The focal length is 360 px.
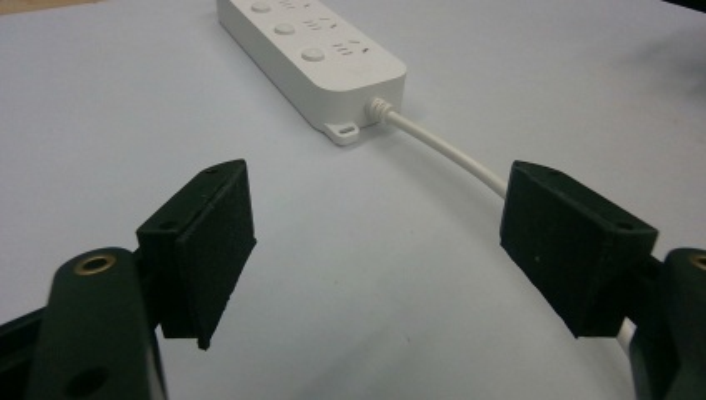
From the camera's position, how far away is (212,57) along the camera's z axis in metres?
0.286

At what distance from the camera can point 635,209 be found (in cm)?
20.6

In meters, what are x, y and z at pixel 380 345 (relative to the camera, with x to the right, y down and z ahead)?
(0.011, 0.057, 0.141)

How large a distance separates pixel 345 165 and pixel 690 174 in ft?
0.736

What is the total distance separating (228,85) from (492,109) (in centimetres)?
19.4

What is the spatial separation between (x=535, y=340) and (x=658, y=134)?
0.712ft

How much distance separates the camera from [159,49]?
0.289m

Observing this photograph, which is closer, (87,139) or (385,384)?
(385,384)

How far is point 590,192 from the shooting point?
86mm

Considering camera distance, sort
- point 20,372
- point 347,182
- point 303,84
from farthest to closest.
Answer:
1. point 303,84
2. point 347,182
3. point 20,372

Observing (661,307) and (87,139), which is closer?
(661,307)

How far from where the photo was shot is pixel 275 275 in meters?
0.159

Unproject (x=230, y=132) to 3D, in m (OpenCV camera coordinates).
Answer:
(-0.076, -0.042, 0.225)

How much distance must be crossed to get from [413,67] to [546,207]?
0.789 ft

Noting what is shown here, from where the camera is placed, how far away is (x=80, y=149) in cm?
20.5

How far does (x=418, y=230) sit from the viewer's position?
0.601 feet

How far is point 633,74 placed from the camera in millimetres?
328
